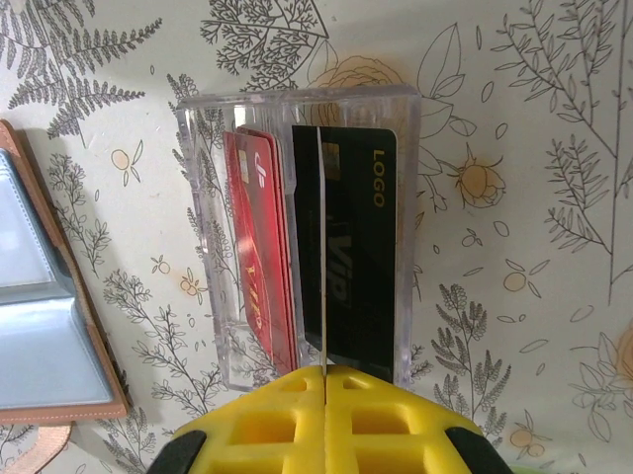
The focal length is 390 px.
Input: I'm trying to figure out if the surface at (x=523, y=271) or the surface at (x=334, y=255) is closer to the camera. Which?
Output: surface at (x=334, y=255)
Input: From where this photo was taken, how far away is the surface at (x=178, y=65)? I need it in centimeters.
Output: 15.0
Input: For this image, is the camera closer to the surface at (x=360, y=205) or not, when compared with the surface at (x=218, y=325)?
Output: Yep
Input: Taking depth into account, what's the distance between the surface at (x=218, y=325) and the surface at (x=587, y=319)? I need it in centimeters.
Output: 17.0
Input: Tell me how far into the scene the surface at (x=39, y=76) sits, measured from the camera. I need it in centimeters.
Output: 15.7
Input: Guess how far the surface at (x=587, y=319) is from the lens. I need it in centimeters.
Output: 16.9
